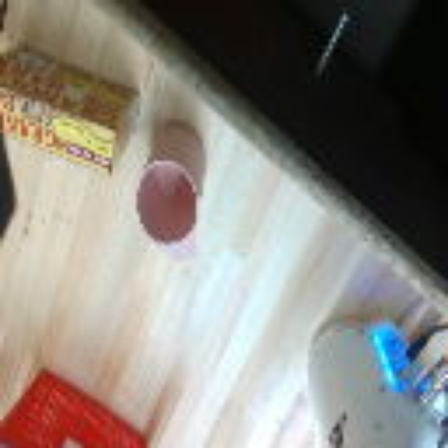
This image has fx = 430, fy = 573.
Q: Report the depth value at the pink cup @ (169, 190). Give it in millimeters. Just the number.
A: 590
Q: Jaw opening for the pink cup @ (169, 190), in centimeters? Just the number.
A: 7.2
